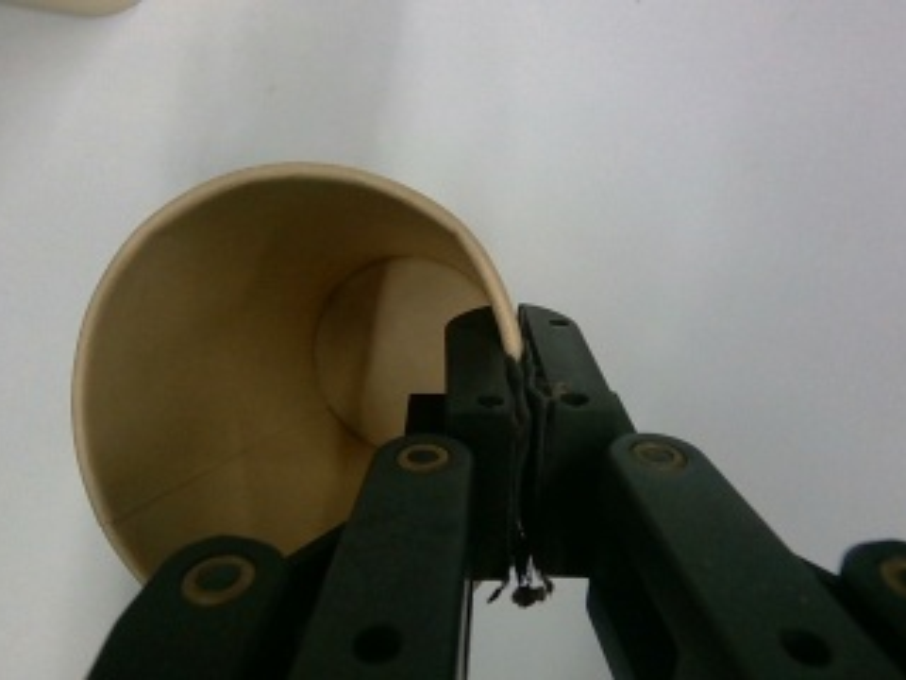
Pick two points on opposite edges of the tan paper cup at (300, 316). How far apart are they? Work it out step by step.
Real size ~ 6.9 cm
Opposite edges: (96, 508), (427, 198)
Apparent size = sqrt((427 - 96)**2 + (508 - 198)**2) = 453 px
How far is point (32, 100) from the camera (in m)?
0.18
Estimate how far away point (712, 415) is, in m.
0.17
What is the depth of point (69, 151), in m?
0.18
